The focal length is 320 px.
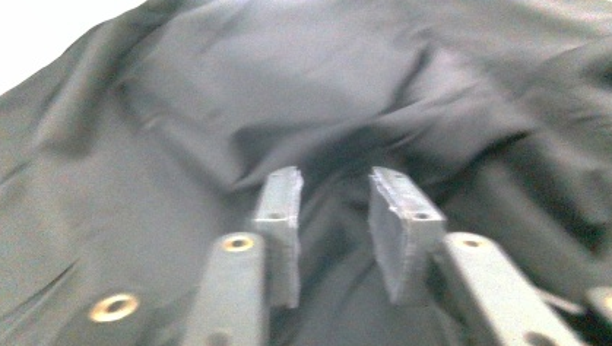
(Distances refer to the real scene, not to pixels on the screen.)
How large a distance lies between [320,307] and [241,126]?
0.350ft

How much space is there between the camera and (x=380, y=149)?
16.4 cm

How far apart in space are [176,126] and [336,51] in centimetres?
10.9

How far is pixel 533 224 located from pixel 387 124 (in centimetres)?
7.9

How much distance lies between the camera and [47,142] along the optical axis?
170 millimetres

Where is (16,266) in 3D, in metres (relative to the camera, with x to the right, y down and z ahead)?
(-0.116, 0.037, 0.126)

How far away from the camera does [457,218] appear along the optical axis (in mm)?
144

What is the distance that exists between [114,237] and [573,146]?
224 millimetres

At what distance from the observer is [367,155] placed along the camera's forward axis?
0.164m

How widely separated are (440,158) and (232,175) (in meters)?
0.103

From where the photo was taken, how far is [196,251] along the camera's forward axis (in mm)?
127

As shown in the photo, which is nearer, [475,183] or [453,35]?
[475,183]

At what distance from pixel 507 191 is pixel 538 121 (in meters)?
0.054

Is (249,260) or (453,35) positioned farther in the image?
(453,35)

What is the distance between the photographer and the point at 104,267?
12.3 centimetres

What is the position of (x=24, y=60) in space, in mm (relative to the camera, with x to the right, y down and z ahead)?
(-182, -73, 204)

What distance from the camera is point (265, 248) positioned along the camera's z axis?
0.070 meters

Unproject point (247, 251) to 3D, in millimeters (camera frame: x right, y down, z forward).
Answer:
(-12, 17, 67)

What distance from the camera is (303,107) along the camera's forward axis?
0.588 ft

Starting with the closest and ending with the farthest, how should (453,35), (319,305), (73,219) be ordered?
(319,305) → (73,219) → (453,35)

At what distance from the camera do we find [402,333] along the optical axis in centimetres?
10.4

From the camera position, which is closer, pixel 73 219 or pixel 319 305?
pixel 319 305

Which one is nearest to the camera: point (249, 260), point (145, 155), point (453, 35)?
point (249, 260)
